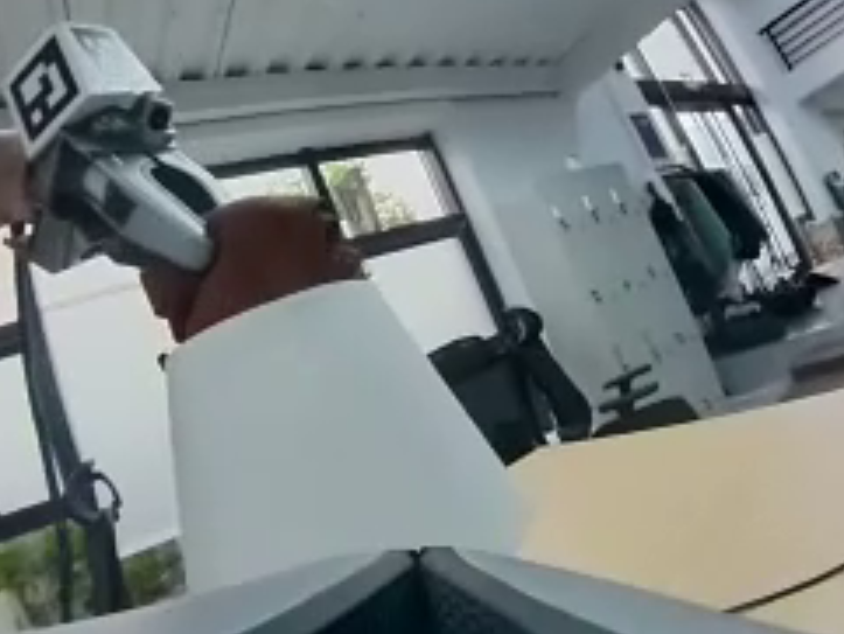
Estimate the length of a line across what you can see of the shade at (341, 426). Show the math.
Physical span ≈ 16.4 cm
Edge pixels: (171, 448), (463, 411)
Span in pixels = √((463 − 171)² + (448 − 411)²) = 294 px
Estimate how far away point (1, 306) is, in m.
2.189
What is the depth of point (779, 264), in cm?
405.0
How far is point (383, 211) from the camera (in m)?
3.317
